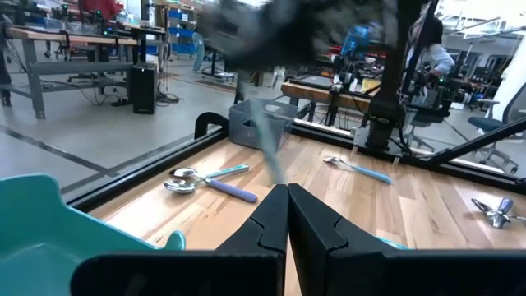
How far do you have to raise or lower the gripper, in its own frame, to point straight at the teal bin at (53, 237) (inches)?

5.0 inches down

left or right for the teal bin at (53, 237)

left

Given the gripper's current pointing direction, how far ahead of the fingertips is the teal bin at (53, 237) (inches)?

5.4 inches

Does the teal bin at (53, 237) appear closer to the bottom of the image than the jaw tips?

yes

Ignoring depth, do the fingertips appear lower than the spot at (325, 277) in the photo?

no

